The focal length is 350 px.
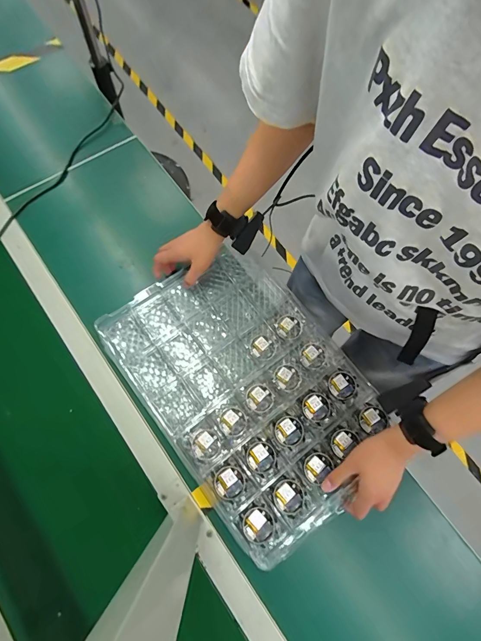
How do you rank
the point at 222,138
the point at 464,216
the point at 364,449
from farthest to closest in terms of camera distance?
the point at 222,138
the point at 364,449
the point at 464,216

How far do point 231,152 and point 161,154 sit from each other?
709mm

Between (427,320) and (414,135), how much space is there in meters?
0.271

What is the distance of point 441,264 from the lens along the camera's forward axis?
1.062 feet

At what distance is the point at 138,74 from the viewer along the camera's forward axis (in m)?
1.719

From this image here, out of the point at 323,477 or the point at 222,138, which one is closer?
the point at 323,477

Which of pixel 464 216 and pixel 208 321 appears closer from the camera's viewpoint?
pixel 464 216

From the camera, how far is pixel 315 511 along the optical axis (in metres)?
0.496

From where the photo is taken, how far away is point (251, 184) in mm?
499

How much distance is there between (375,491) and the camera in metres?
0.481

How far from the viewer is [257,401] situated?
56.5cm

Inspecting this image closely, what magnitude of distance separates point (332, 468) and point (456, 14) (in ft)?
1.669

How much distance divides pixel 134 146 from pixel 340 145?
598mm

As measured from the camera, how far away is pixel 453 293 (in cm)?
34.3

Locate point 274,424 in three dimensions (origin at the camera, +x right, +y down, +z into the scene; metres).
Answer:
(0.054, 0.164, 0.546)

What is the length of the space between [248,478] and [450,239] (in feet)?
1.349

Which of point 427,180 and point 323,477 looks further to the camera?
point 323,477

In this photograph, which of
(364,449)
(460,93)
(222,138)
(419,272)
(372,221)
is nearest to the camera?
(460,93)

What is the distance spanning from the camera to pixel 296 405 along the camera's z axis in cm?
55.4

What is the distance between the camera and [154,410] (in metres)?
0.544

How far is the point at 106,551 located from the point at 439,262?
58.0 centimetres

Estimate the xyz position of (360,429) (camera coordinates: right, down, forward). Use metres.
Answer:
(0.190, 0.172, 0.547)

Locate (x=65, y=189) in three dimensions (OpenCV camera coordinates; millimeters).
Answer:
(-365, -275, 723)
